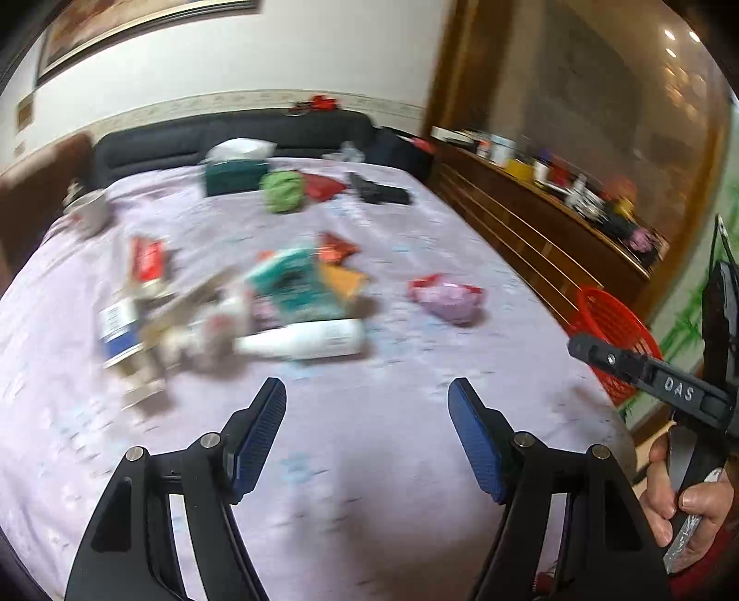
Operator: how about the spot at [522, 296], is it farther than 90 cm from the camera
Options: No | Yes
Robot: No
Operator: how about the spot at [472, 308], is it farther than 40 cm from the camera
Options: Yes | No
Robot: No
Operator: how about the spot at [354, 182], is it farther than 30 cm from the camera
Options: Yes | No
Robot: Yes
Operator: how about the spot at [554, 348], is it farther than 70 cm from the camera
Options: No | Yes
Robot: No
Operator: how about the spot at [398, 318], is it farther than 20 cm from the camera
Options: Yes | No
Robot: Yes
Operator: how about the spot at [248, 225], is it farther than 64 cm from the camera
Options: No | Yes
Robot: No
